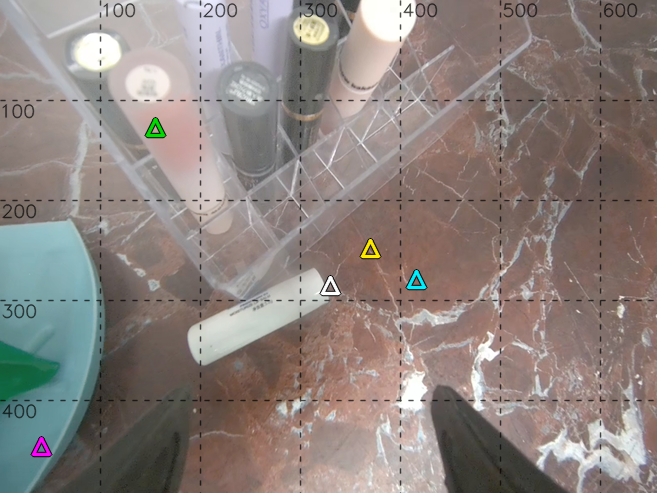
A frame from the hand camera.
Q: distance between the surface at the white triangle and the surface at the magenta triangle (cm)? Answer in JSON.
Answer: {"answer_cm": 14.5}
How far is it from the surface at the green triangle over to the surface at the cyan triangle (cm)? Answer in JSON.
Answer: {"answer_cm": 14.9}
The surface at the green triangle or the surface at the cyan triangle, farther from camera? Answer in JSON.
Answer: {"answer": "surface at the cyan triangle"}
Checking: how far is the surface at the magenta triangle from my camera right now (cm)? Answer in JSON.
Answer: {"answer_cm": 11.0}
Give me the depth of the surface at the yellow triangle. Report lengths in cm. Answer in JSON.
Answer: {"answer_cm": 16.9}
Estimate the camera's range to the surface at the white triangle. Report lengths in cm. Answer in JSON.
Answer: {"answer_cm": 15.9}
